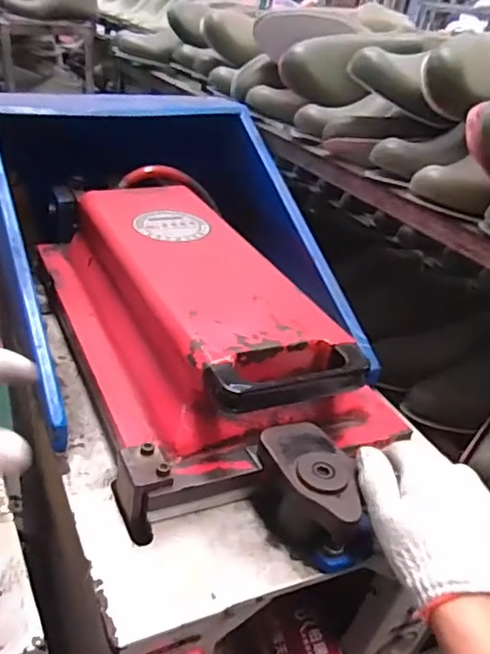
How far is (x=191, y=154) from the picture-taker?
916 millimetres

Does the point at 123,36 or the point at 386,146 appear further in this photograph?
the point at 123,36

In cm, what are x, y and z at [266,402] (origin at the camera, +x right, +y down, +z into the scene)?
(1.7, 6.7, 48.5)

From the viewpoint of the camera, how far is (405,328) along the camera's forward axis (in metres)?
1.042

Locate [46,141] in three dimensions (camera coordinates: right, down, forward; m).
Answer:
(-0.282, -0.258, 0.808)

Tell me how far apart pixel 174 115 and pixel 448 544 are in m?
0.715

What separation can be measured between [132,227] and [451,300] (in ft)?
1.860

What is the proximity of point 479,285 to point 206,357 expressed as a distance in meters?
0.631

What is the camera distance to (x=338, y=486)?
18.25 inches

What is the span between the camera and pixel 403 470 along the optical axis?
46.3 cm

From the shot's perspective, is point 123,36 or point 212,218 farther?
point 123,36

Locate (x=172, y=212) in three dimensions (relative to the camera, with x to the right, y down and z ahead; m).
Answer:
(-0.095, -0.143, 0.738)

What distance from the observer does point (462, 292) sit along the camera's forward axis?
981 mm

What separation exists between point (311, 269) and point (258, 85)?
35.2 cm

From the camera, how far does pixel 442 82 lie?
2.147ft

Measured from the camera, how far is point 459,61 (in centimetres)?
65.4

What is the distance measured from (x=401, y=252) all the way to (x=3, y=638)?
841 mm

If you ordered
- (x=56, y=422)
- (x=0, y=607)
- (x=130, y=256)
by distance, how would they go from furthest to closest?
(x=130, y=256)
(x=56, y=422)
(x=0, y=607)

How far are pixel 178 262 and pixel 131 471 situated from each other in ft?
0.852

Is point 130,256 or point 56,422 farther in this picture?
point 130,256

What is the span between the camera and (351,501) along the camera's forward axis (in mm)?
454

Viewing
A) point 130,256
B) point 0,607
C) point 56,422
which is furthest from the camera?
point 130,256

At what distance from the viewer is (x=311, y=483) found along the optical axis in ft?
1.512
